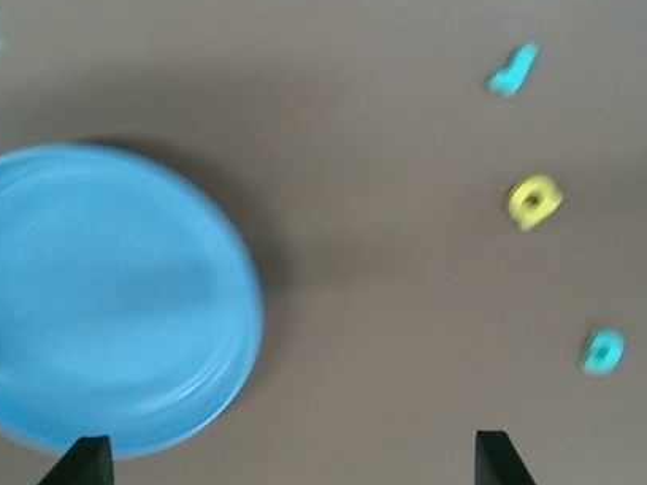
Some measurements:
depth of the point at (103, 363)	39.2 centimetres
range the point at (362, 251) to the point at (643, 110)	18.2 centimetres
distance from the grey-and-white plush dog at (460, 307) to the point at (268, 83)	no grey-and-white plush dog visible
